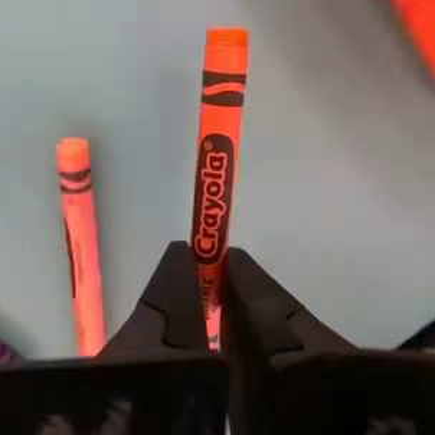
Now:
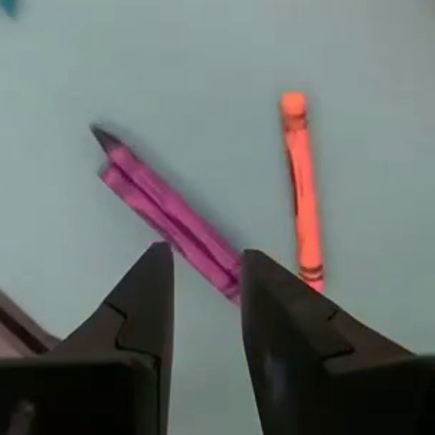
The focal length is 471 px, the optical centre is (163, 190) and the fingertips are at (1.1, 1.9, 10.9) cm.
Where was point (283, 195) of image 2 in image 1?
[59, 273]
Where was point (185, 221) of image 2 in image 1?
out of view
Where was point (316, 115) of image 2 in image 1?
[104, 175]
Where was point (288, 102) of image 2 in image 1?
[67, 151]
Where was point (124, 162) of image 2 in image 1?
out of view
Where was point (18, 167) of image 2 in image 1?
out of view
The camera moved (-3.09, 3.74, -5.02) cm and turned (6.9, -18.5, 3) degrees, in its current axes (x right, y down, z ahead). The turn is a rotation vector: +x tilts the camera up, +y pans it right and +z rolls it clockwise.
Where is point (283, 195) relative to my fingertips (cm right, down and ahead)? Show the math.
Same point in image 1: (59, 273)
Lens distortion: small
With the camera's turn undone = (59, 273) rotated by (-6.9, 18.5, -3) degrees = (218, 333)
Disparity in y = 333 - 195 = 138 px
Pixels from centre = 333 - 190 = 143 px
Depth = (focal length * move down - pixels from centre * move ahead) / disparity = (471 * 3.74 - 143 * (-5.02)) / 138 = (1761.54 - (-717.86)) / 138 = 2479.4 / 138 = 18.0 cm
Right of the camera = (x - centre x) * depth / focal length = (283 - 163) * 18.0 / 471 = 4.6 cm
Down from the camera = (y - centre y) * depth / focal length = (195 - 190) * 18.0 / 471 = 0.2 cm
Offset = (right, down, depth) - fingertips = (4.6, 0.2, 18.0) - (1.1, 1.9, 10.9) = (3.5, -1.7, 7.1) cm
Between the fingers? no
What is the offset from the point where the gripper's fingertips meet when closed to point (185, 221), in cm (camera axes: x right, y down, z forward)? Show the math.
Same point in image 1: out of view, so can't triangulate
Depth ≈ 17.6 cm
Right of the camera = (x - centre x) * depth / focal length = (185 - 163) * 17.6 / 471 = 0.8 cm
Down from the camera = (y - centre y) * depth / focal length = (221 - 190) * 17.6 / 471 = 1.2 cm
Offset = (right, down, depth) - fingertips = (0.8, 1.2, 17.6) - (1.1, 1.9, 10.9) = (-0.3, -0.7, 6.7) cm
Between the fingers? no
